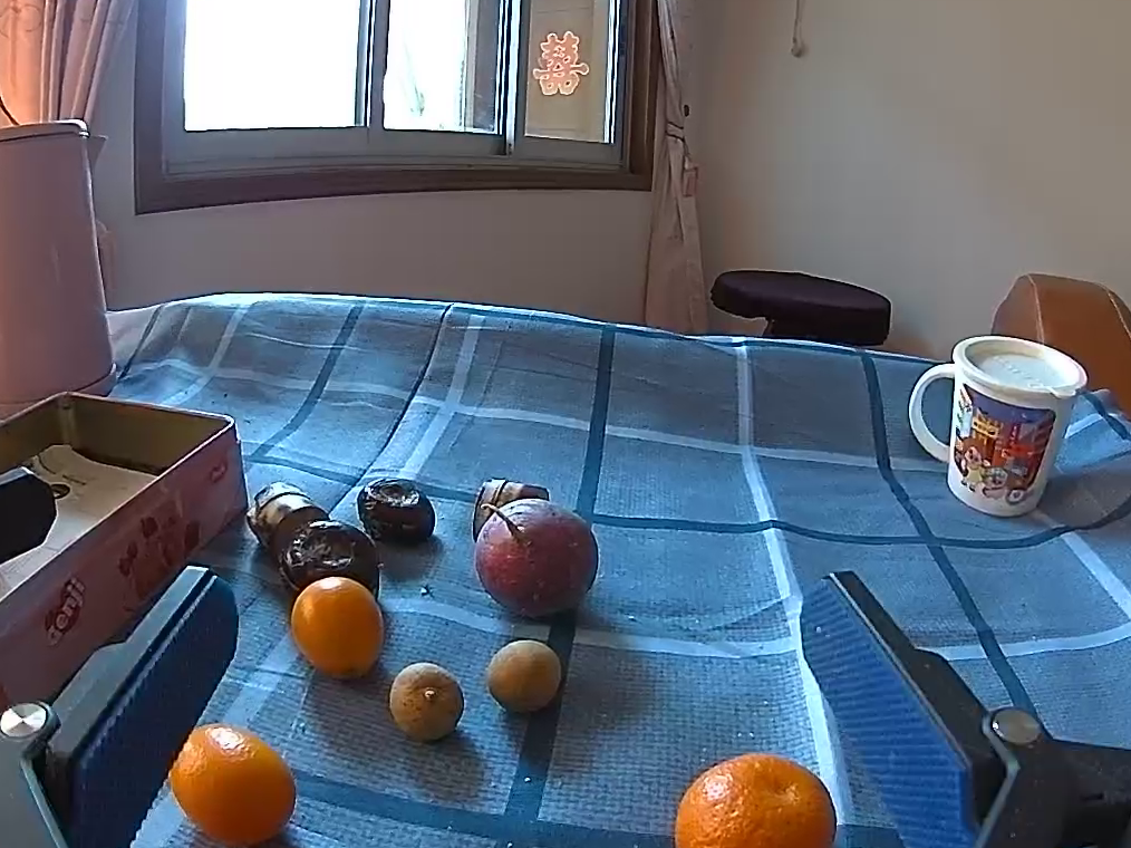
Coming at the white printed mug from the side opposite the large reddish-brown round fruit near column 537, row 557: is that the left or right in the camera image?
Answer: right
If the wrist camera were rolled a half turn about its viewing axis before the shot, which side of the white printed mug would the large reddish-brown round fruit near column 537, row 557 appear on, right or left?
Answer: right
